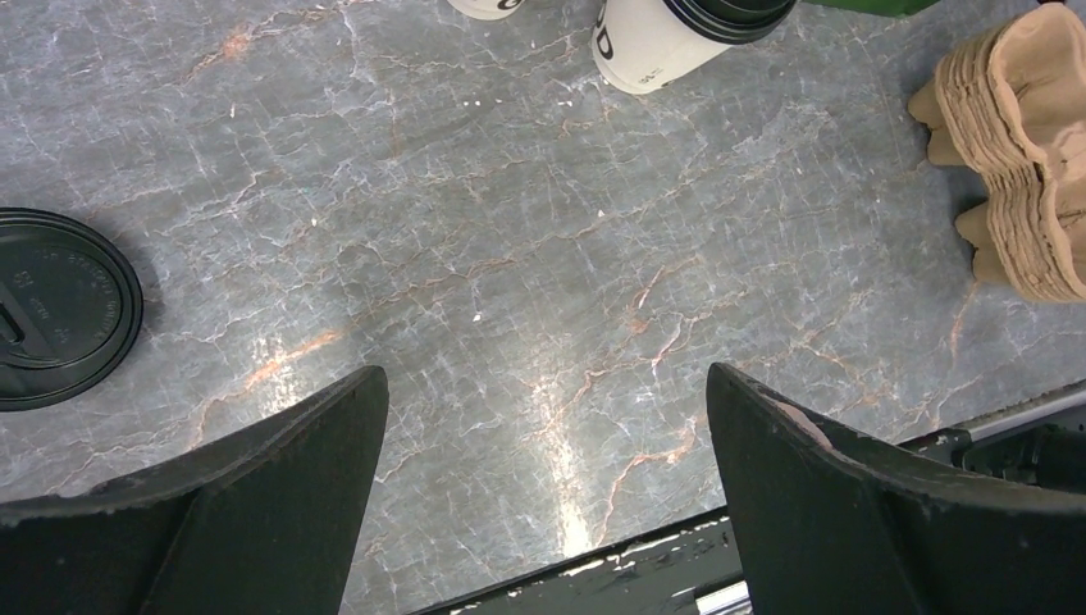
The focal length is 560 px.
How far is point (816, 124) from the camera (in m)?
0.426
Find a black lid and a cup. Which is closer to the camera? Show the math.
Black lid: at (69, 282), depth: about 26.6 cm
Cup: at (657, 37), depth: about 30.1 cm
Comparison: 26.6 < 30.1
Answer: black lid
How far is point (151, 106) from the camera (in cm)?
28.9
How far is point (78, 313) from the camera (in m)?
0.267
